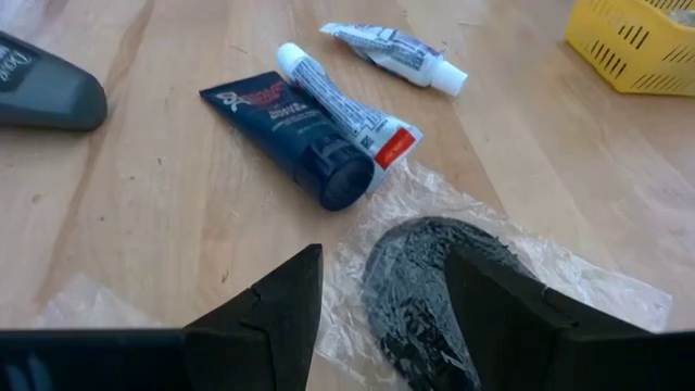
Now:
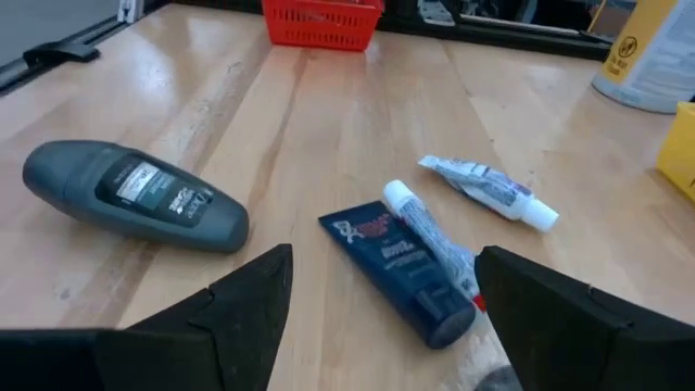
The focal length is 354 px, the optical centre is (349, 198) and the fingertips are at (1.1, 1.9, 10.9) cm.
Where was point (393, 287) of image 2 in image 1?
[282, 149]
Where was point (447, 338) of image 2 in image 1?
[344, 196]
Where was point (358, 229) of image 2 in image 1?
[246, 98]
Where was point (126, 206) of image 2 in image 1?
out of view
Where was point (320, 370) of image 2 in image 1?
[202, 245]
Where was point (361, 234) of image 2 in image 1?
[248, 101]
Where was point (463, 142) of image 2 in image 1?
[374, 13]
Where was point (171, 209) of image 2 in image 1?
out of view
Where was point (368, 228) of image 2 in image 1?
[258, 97]
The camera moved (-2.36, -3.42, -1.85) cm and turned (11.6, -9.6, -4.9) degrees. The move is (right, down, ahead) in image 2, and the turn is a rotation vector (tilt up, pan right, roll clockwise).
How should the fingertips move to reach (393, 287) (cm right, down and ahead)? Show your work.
Same point in image 1: (282, 149)
Lens distortion: small
With the camera's turn undone = (282, 149) rotated by (-11.6, 9.6, 4.9) degrees = (344, 218)
Parallax in y = 218 - 287 = -69 px
Pixels from centre = 218 - 198 = 20 px
Depth = (focal length * move down - pixels from centre * move ahead) / parallax = (354 * (-3.42) - 20 * (-1.85)) / (-69) = (-1210.68 - (-37)) / (-69) = -1173.68 / (-69) = 17.0 cm
Right of the camera = (x - centre x) * depth / focal length = (393 - 349) * 17.0 / 354 = 2.1 cm
Down from the camera = (y - centre y) * depth / focal length = (287 - 198) * 17.0 / 354 = 4.3 cm
From the fingertips = (right, down, depth) - fingertips = (2.1, 4.3, 17.0) - (1.1, 1.9, 10.9) = (1.0, 2.4, 6.1) cm
Between the fingers? no
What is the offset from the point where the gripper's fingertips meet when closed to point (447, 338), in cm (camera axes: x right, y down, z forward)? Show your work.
Same point in image 1: (344, 196)
Lens distortion: small
With the camera's turn undone = (344, 196) rotated by (-11.6, 9.6, 4.9) degrees = (401, 271)
Parallax in y = 271 - 338 = -67 px
Pixels from centre = 271 - 198 = 73 px
Depth = (focal length * move down - pixels from centre * move ahead) / parallax = (354 * (-3.42) - 73 * (-1.85)) / (-67) = (-1210.68 - (-135.05)) / (-67) = -1075.63 / (-67) = 16.1 cm
Right of the camera = (x - centre x) * depth / focal length = (447 - 349) * 16.1 / 354 = 4.5 cm
Down from the camera = (y - centre y) * depth / focal length = (338 - 198) * 16.1 / 354 = 6.4 cm
From the fingertips = (right, down, depth) - fingertips = (4.5, 6.4, 16.1) - (1.1, 1.9, 10.9) = (3.4, 4.5, 5.2) cm
Between the fingers? no
